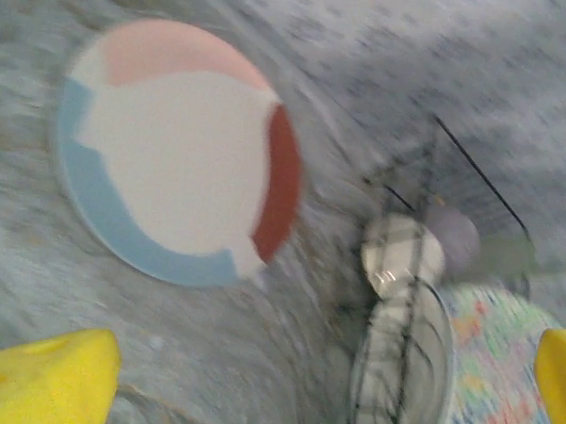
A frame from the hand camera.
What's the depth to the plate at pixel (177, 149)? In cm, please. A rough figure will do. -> 38 cm
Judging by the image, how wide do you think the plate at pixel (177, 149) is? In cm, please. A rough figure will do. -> 25 cm
